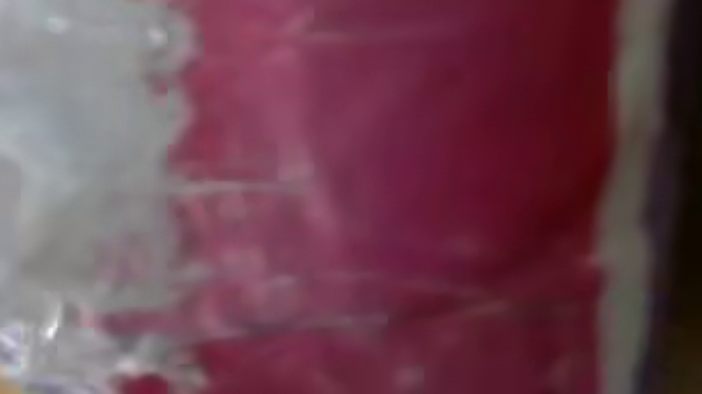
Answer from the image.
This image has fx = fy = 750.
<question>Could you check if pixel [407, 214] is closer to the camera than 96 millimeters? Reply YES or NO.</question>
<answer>YES.</answer>
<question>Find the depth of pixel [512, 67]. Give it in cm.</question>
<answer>5.9 centimeters.</answer>
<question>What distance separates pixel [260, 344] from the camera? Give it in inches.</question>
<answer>2.8 inches.</answer>
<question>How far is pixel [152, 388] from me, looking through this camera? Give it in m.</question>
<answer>0.084 meters.</answer>
